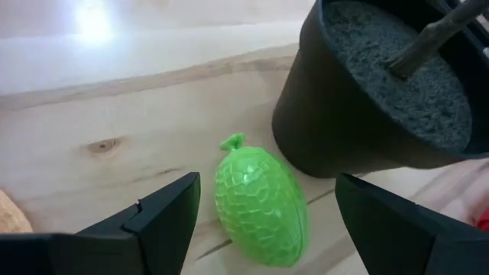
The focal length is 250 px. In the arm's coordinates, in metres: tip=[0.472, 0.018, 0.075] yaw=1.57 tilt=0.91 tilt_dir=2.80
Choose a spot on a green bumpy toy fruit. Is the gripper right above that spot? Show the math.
Green bumpy toy fruit: pixel (260, 205)
Going straight down, the gripper lands at: (253, 193)
Offset right in the image ~ 0.004 m
Offset up in the image ~ -0.006 m
Image right, in the arm's axes = (cos(yaw), sin(yaw)) = (cos(1.57), sin(1.57)) = (0.001, 1.000)
Image up, in the arm's axes = (-sin(yaw), cos(yaw)) = (-1.000, 0.001)
Move = offset right * image right + offset up * image up = 0.004 * (0.001, 1.000) + (-0.006) * (-1.000, 0.001) = (0.006, 0.004) m
New position = tip + move = (0.472, 0.018) + (0.006, 0.004) = (0.478, 0.022) m
Distance to move = sqrt(0.006**2 + 0.004**2) = 0.007 m
Lined up (within 0.02 m)? 0.007 < 0.02, so yes
